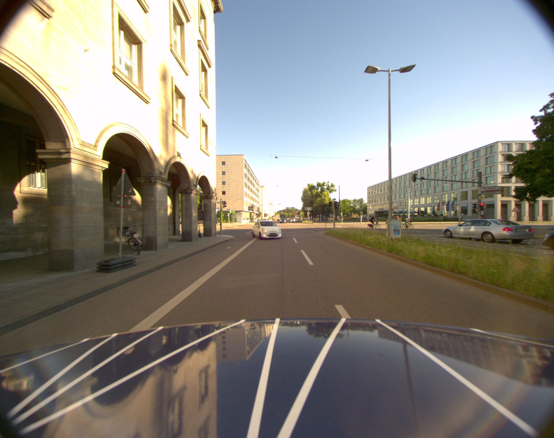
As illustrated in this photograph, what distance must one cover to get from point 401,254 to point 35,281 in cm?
1116

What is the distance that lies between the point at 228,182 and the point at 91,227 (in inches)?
2429

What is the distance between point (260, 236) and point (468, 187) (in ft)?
268

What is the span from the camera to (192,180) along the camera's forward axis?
12558 millimetres

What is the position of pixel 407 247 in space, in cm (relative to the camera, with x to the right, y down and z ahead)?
(527, 106, 795)

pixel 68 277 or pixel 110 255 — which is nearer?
pixel 68 277

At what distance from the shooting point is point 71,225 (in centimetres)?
538

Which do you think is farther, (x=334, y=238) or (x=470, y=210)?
(x=470, y=210)

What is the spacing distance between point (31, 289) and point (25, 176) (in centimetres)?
530

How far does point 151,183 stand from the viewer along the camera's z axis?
8760mm

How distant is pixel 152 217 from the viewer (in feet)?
29.2

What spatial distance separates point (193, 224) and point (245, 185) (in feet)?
178

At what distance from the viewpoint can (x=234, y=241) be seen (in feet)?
49.2

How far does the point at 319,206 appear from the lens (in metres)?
72.2

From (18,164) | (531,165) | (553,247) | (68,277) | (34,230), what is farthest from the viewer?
(531,165)

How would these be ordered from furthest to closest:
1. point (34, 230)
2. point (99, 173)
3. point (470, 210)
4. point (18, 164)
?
point (470, 210)
point (34, 230)
point (18, 164)
point (99, 173)

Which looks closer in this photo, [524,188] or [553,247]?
[553,247]

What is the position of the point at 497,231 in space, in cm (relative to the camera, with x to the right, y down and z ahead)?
(1267, 57, 1125)

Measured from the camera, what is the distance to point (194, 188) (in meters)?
12.9

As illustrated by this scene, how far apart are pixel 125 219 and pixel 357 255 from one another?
1289 centimetres

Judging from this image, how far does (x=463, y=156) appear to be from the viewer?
2604 inches

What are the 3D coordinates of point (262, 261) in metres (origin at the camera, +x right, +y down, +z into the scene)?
(-0.62, 1.59, 7.60)

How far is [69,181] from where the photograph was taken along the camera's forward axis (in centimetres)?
531
